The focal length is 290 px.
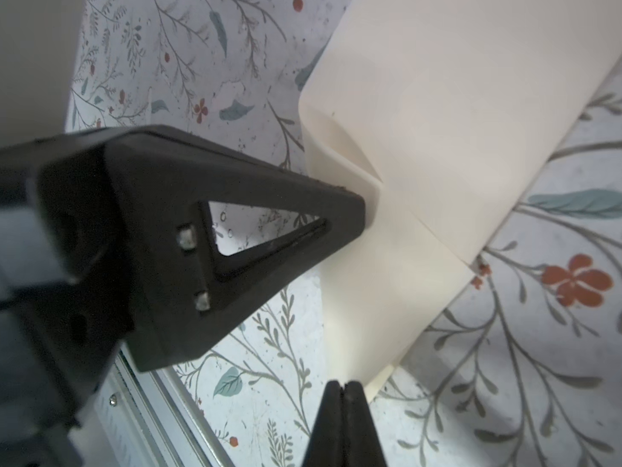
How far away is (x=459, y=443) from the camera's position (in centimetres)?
9.8

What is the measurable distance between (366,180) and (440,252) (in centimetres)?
4.0

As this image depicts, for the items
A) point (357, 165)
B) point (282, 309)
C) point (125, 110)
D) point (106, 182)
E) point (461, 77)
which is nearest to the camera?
point (106, 182)

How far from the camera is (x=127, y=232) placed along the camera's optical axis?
79 millimetres

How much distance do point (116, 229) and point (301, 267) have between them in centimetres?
5.7

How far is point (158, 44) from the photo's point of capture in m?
0.234

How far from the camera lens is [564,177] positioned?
0.077m

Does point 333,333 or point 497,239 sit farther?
point 333,333

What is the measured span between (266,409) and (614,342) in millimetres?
157

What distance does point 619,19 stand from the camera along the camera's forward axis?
69 millimetres

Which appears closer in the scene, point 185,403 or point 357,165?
point 357,165

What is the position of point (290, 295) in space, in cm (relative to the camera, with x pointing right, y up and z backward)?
(-1.0, -3.0, -15.0)

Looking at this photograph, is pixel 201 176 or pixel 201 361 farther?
pixel 201 361

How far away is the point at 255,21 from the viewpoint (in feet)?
0.540

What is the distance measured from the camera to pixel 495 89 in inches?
3.48

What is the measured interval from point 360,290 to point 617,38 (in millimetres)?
111

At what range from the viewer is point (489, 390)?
9.1 centimetres

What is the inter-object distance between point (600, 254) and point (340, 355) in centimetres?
10.1

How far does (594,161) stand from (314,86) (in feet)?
0.370

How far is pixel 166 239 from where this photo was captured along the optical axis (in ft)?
0.274

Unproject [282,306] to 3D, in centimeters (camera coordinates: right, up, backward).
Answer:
(-1.4, -3.6, -15.4)

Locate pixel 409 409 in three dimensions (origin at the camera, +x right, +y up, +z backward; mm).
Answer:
(40, -66, -110)

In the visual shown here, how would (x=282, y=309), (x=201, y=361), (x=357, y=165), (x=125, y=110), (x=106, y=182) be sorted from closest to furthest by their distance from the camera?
(x=106, y=182)
(x=357, y=165)
(x=282, y=309)
(x=201, y=361)
(x=125, y=110)
